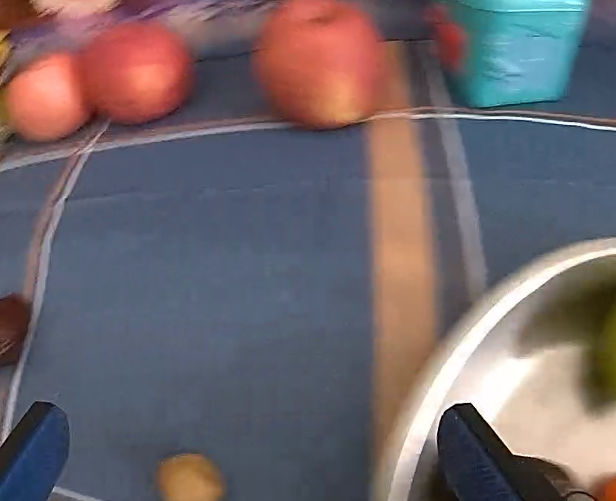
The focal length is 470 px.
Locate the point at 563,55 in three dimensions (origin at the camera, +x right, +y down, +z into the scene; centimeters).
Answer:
(15.1, -11.3, 22.6)

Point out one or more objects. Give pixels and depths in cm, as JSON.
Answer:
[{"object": "small tan fruit", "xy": [189, 483], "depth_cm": 15.7}]

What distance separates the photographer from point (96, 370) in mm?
205

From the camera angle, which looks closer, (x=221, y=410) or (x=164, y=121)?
(x=221, y=410)

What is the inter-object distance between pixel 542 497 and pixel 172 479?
137 millimetres

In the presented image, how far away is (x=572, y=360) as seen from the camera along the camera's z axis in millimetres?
175

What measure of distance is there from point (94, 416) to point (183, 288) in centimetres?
7.6

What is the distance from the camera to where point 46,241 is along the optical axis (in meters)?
0.250

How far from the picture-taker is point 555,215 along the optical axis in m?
0.208

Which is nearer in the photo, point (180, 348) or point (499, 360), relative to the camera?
point (499, 360)

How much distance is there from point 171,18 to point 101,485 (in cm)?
30.4

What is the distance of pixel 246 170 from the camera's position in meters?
0.251

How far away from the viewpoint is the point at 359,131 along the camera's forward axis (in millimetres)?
256

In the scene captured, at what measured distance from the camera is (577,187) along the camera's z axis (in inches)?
8.50

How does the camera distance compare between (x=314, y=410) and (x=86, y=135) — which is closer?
(x=314, y=410)

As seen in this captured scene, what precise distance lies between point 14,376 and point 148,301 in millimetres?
90

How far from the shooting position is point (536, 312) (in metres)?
0.171

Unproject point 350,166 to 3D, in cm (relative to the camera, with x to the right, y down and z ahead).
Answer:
(2.3, -4.4, 24.2)
